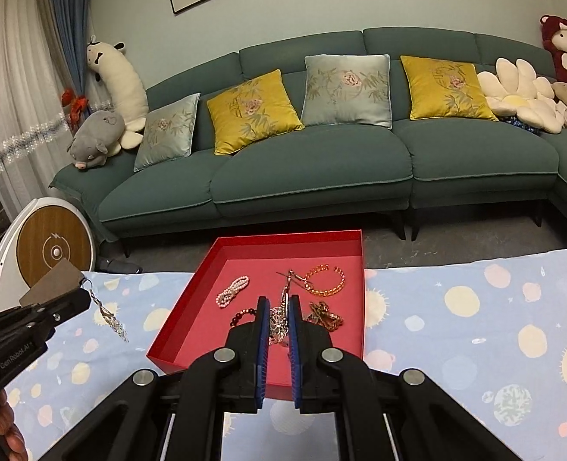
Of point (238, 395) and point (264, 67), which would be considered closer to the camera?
point (238, 395)

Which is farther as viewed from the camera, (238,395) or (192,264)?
(192,264)

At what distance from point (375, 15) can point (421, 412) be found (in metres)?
1.675

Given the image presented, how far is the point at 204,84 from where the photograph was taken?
1.353 metres

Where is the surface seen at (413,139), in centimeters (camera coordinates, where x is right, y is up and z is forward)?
(45.8, 32.1, 81.9)

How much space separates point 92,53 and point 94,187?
1.152m

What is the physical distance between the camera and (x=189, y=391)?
0.193ft

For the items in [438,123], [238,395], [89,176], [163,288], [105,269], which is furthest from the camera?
[105,269]

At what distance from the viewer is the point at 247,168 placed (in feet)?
3.054

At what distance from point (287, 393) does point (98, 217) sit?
1.329 m

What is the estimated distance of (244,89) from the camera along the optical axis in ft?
3.867

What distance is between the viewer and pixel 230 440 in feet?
0.668

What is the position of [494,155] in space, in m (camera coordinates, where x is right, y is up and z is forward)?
(0.711, 0.254, 0.660)

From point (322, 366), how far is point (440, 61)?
1.429 m

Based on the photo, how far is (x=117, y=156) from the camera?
1.264 m

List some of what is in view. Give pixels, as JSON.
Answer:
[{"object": "dangling silver earring", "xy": [110, 315]}, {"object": "silver filigree earring", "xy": [278, 321]}]

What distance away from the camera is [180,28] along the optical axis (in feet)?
4.165

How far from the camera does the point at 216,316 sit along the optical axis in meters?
0.358
